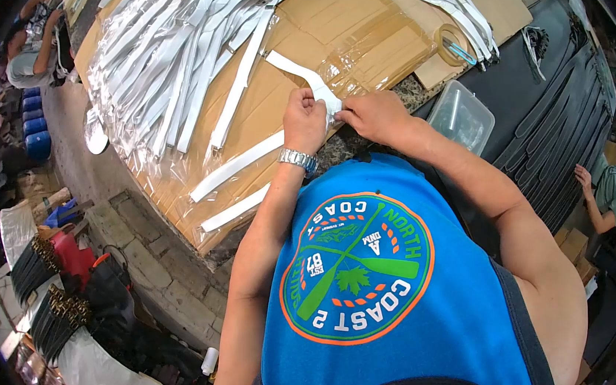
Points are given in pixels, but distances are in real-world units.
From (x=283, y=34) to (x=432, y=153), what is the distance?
0.360m

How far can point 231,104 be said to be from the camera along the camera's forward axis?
43.0 cm

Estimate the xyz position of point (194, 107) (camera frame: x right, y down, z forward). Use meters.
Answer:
(-0.253, -0.191, 0.435)

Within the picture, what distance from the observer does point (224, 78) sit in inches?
16.38

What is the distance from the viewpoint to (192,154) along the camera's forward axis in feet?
1.578

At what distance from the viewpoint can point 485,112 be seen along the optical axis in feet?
1.261

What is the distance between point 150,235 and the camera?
132.0 centimetres

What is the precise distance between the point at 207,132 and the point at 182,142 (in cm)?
6.5

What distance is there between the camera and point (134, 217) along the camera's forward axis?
127.2 cm

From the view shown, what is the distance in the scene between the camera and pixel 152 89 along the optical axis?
1.245ft

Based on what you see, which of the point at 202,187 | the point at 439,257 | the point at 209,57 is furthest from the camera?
the point at 202,187

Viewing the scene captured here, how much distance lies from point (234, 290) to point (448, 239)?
295 millimetres

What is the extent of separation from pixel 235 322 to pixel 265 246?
0.120 metres

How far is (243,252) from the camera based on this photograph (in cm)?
32.4

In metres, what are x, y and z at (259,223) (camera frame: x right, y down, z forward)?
(-0.072, 0.045, 0.326)

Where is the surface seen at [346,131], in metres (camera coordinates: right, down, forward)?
(0.080, -0.129, 0.461)

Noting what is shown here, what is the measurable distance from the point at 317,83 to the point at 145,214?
1643mm

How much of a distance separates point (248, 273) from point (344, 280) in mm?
159

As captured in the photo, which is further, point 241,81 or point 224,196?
point 224,196

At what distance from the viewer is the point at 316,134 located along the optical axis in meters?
0.329

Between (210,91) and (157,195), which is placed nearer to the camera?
(210,91)

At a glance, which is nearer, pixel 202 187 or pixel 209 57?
pixel 209 57

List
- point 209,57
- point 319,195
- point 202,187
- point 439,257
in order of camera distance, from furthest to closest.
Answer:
point 202,187 → point 209,57 → point 319,195 → point 439,257
